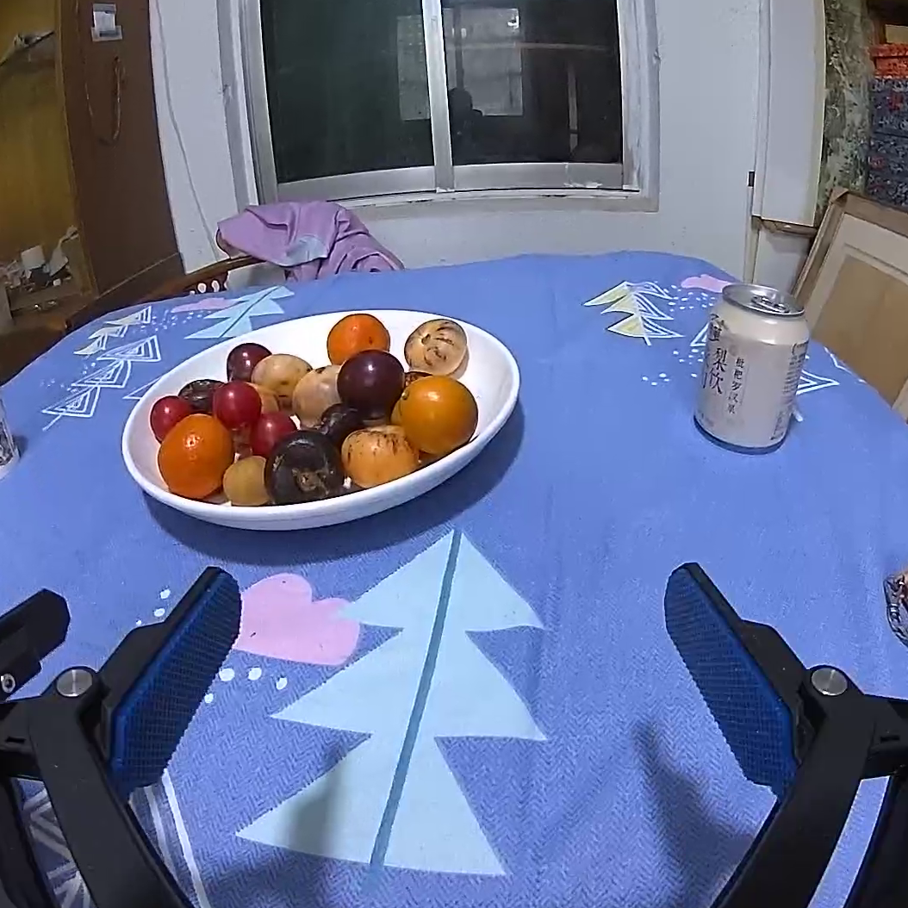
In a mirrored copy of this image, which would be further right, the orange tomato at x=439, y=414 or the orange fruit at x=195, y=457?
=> The orange fruit
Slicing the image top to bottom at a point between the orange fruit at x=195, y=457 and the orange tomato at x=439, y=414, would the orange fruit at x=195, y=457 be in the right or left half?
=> Left
